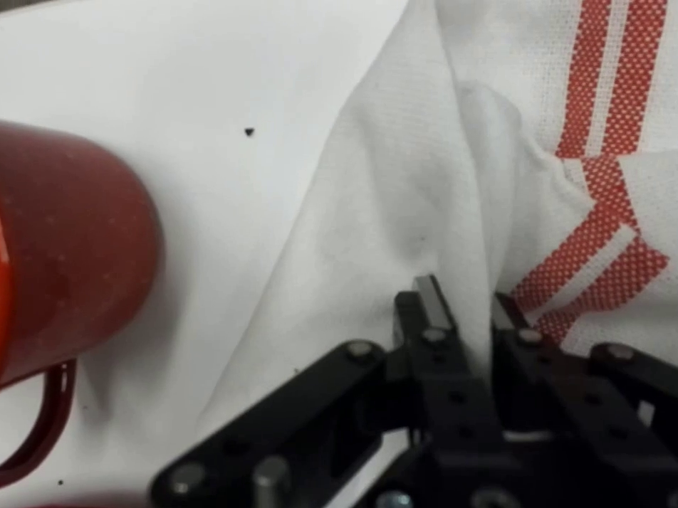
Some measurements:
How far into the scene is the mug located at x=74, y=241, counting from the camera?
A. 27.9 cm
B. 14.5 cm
B. 14.5 cm
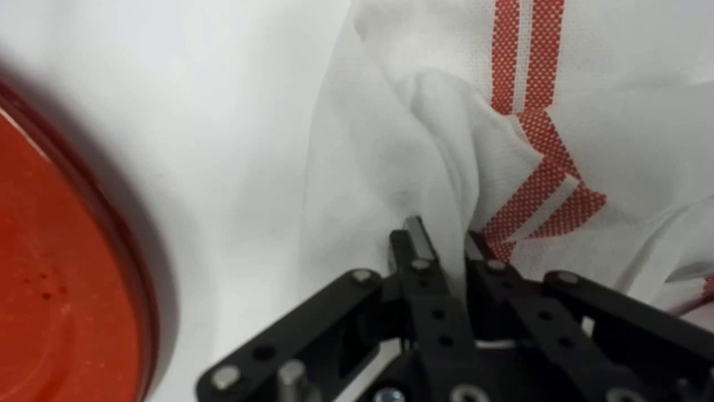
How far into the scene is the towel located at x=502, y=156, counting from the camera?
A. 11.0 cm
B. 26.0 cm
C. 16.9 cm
C. 16.9 cm
